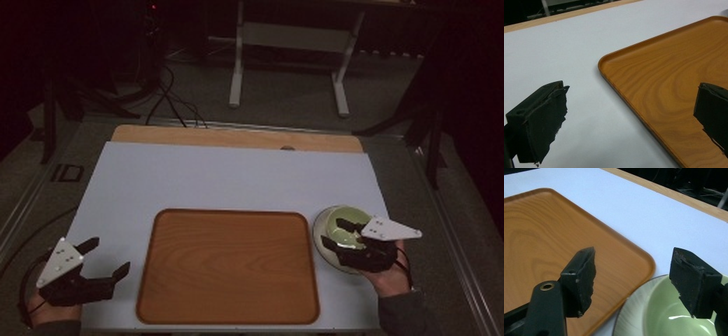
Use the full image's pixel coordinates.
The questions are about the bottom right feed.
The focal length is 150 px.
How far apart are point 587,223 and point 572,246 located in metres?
0.07

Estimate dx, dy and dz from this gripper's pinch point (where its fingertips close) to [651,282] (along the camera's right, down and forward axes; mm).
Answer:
(36, 33, 84)

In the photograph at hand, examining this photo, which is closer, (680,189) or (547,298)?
(547,298)

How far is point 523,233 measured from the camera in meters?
0.29

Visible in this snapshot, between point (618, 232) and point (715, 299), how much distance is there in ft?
0.83

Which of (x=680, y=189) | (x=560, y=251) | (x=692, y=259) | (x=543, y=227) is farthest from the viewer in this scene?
(x=680, y=189)

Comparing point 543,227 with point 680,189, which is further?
point 680,189

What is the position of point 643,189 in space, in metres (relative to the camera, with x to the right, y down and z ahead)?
(0.081, -0.189, 0.457)

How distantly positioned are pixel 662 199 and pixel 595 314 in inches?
13.63

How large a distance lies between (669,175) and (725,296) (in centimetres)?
190.6

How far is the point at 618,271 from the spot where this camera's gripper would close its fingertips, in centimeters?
12.9

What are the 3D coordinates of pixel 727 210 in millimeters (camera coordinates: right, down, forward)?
(1078, -405, 1452)

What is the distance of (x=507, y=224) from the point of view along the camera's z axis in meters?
0.31

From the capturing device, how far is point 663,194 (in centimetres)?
47.3

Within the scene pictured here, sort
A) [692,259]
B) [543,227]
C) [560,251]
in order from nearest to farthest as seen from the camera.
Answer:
[692,259] < [560,251] < [543,227]

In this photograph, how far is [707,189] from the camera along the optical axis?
5.193ft

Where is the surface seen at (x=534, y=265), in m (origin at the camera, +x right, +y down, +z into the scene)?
(-0.129, 0.022, 0.241)

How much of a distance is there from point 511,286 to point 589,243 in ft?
0.45

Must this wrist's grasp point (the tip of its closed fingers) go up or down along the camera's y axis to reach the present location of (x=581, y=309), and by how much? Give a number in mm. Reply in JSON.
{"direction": "down", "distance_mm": 21}

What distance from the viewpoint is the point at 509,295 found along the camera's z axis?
207 mm

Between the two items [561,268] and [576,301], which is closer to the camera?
[576,301]

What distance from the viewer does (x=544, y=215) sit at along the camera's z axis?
0.34m

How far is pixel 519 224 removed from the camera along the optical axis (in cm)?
31.4

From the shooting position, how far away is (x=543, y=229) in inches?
12.04

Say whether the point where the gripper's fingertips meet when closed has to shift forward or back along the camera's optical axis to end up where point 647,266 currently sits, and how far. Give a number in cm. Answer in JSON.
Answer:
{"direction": "forward", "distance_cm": 13.2}

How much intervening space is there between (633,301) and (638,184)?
16.13 inches

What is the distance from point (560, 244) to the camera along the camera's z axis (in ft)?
0.91
